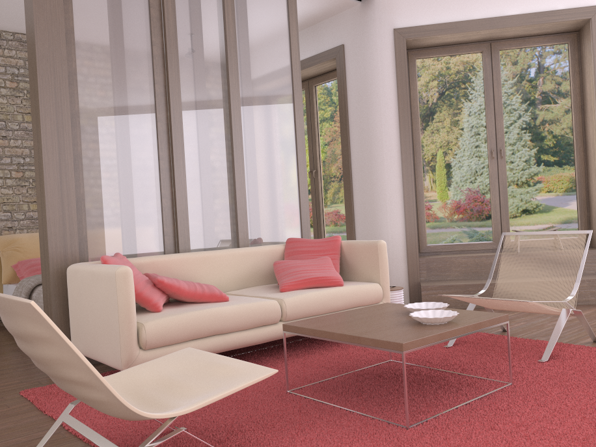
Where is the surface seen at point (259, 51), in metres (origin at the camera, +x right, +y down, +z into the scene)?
(-0.34, -1.52, 5.10)

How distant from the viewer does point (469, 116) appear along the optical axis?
246 inches

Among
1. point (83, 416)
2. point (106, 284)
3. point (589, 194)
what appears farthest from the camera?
point (589, 194)

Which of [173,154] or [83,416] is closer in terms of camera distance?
[83,416]

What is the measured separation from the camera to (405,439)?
237cm

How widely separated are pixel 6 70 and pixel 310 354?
15.9 feet

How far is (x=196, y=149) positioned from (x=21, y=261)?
266 cm

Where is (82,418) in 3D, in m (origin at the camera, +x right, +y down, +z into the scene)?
(-1.08, 0.98, 2.91)

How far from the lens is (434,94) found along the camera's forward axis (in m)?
6.31

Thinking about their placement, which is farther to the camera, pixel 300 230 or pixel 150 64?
pixel 300 230

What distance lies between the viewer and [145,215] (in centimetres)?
447

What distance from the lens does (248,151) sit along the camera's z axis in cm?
499

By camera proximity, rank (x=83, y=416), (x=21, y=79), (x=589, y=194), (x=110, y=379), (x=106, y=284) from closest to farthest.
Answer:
(x=110, y=379) < (x=83, y=416) < (x=106, y=284) < (x=589, y=194) < (x=21, y=79)

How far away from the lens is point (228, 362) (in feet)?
7.77

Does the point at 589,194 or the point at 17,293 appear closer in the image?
the point at 17,293

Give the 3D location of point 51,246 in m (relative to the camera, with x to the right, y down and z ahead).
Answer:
(-1.66, 0.15, 3.91)

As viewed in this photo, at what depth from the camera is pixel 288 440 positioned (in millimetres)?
2455

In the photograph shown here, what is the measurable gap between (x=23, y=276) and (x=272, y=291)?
3062 millimetres

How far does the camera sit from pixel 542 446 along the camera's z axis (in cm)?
223

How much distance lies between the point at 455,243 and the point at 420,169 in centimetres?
89

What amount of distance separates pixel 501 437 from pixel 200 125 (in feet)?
11.1

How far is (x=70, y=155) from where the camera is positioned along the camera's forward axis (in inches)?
158

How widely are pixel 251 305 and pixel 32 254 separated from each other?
3.60 m
